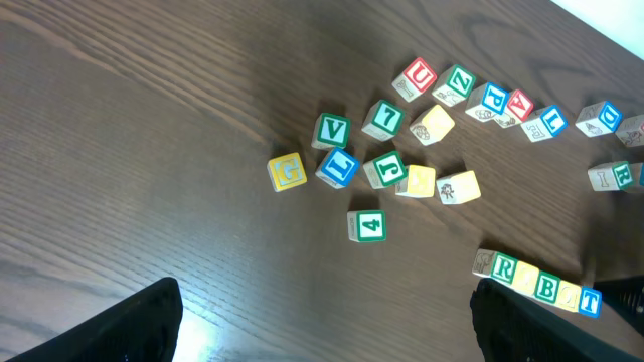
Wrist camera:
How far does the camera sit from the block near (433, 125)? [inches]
Around 13.7in
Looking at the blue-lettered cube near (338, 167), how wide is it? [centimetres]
Around 3.4cm
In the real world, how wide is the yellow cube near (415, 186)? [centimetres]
Around 3.3cm
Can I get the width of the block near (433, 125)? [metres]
Around 0.041m
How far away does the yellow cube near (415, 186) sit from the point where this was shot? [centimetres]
Around 33.8cm
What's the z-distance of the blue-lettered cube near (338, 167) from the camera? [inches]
Around 12.6in
